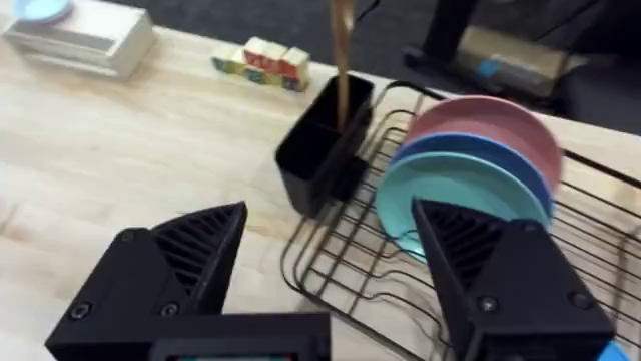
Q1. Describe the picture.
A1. A black two-fingered gripper is over a light wooden table with a wire dish rack holding colorful plates, and a black utensil holder with a wooden stick-like utensil in it.

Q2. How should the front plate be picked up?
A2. Pinch it gently by the rim and lift it straight up out of the rack.

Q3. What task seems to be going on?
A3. Handling dishes in a drying rack

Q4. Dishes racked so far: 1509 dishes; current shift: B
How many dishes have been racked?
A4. 1509 dishes

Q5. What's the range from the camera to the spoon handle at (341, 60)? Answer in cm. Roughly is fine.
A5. 43 centimeters

